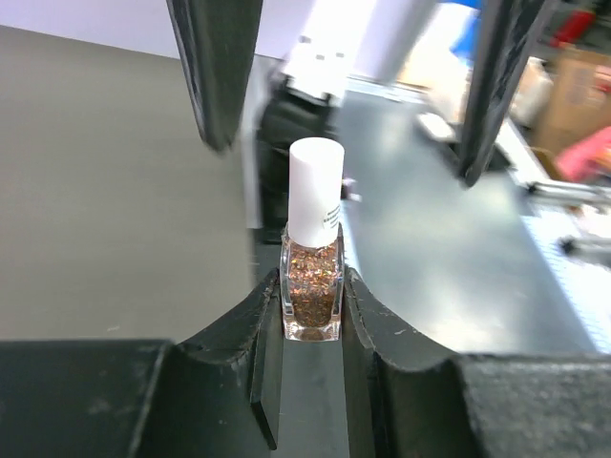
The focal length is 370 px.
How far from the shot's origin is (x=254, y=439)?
75 millimetres

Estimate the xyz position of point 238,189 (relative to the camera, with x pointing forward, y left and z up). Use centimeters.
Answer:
(48.3, 9.3, 5.2)

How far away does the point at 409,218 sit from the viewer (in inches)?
21.47

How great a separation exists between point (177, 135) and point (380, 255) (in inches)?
12.53

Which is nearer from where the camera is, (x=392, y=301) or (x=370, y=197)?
(x=392, y=301)

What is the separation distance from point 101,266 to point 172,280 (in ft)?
0.227

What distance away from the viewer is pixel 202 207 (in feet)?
1.474

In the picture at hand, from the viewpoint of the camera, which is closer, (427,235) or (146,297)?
(146,297)

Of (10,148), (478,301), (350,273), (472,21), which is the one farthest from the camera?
(472,21)

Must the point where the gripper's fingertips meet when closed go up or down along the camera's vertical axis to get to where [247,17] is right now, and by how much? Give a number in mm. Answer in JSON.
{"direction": "up", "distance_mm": 80}

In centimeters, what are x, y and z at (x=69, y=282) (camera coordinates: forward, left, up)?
(35.2, 23.0, -5.1)

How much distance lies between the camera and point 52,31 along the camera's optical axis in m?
0.555

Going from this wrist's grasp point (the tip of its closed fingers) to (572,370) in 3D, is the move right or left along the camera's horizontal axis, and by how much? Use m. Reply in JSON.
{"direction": "right", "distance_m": 0.022}

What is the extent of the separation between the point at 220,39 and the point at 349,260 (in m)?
0.390

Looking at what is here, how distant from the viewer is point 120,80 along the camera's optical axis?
1.763 feet

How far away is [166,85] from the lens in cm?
56.0

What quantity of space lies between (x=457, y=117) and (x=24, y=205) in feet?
2.252

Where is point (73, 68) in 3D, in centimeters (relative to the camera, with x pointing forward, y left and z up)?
(52.2, 33.6, 22.9)

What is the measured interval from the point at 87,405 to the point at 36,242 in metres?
0.418

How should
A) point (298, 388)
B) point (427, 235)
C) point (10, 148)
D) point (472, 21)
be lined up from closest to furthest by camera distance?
point (298, 388) < point (10, 148) < point (427, 235) < point (472, 21)

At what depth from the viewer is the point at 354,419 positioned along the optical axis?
8.6 cm

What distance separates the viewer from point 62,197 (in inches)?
15.82

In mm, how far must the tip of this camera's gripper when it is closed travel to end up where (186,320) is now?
259

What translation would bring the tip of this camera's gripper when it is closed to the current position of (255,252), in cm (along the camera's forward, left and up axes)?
(28.5, 6.5, -0.7)

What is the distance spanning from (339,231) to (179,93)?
524 mm

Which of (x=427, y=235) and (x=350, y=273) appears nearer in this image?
(x=350, y=273)

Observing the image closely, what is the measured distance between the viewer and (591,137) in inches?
84.02
